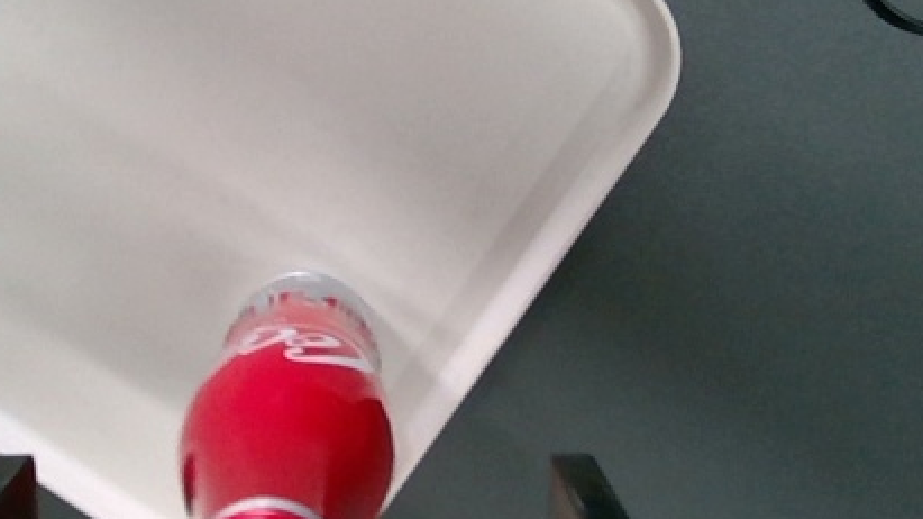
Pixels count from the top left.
in-plane offset from the tool axis to the beige tray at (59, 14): left 9.0 cm, then up 8.9 cm
the coke bottle forward separation from the jaw tips along the gripper's axis: 2.7 cm
lens-to-beige tray distance: 30.7 cm
